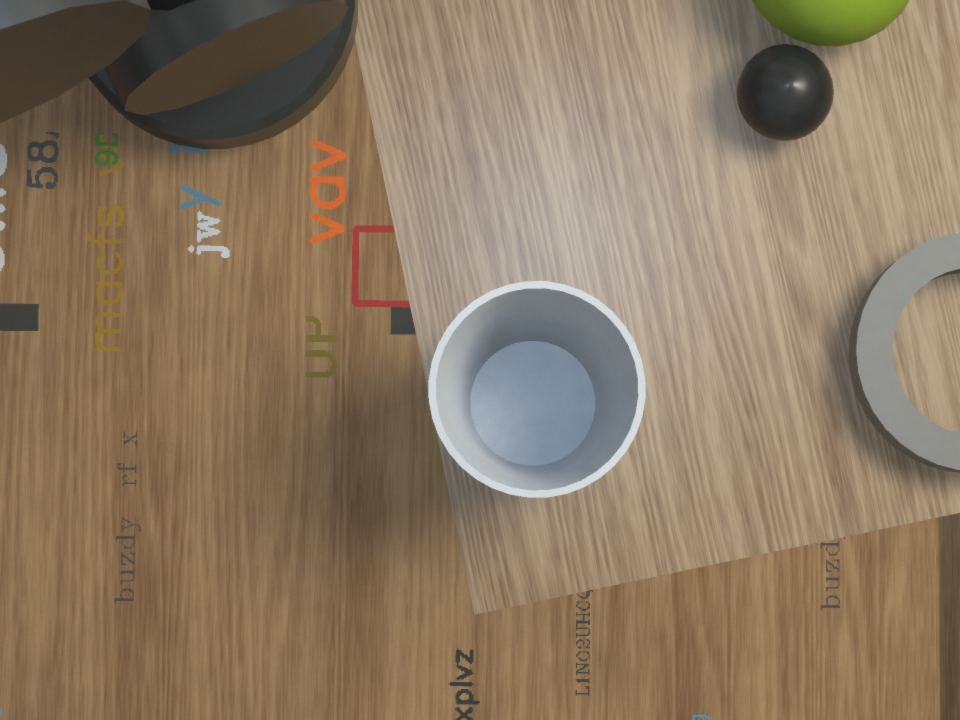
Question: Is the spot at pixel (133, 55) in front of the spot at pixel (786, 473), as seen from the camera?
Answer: Yes

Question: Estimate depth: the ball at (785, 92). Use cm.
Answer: 110.2 cm

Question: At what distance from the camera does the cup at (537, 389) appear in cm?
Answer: 113.2 cm

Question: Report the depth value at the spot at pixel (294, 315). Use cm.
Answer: 113.9 cm

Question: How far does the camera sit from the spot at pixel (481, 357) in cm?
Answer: 111.7 cm

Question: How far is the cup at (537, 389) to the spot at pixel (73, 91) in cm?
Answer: 25.6 cm

